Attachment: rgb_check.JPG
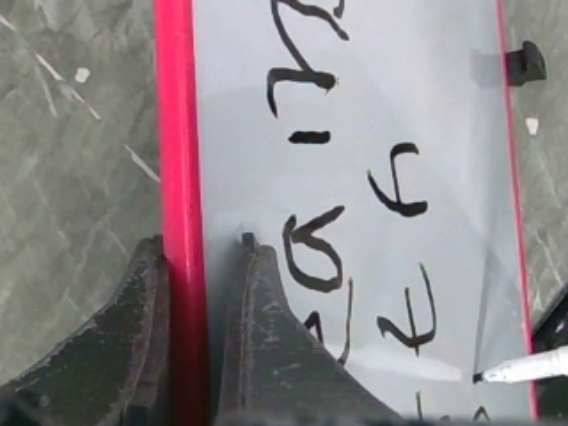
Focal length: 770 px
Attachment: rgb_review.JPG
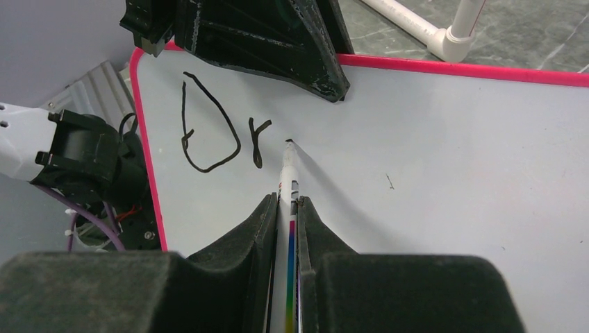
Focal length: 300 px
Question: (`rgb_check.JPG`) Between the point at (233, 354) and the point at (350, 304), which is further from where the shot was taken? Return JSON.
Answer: {"value": "point at (350, 304)"}

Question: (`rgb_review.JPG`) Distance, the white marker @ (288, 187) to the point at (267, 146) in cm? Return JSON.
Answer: {"value_cm": 5.4}

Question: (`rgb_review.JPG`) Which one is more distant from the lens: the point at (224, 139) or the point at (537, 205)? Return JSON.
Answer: {"value": "point at (224, 139)"}

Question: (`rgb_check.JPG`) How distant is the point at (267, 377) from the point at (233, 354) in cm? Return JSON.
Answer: {"value_cm": 1.0}

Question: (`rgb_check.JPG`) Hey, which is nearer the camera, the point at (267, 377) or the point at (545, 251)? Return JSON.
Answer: {"value": "point at (267, 377)"}

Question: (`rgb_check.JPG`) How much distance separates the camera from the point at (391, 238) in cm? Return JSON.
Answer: {"value_cm": 22.0}

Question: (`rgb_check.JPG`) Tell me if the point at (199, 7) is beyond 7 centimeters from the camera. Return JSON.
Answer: {"value": true}

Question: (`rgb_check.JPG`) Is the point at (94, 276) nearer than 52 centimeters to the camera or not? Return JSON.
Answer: {"value": true}

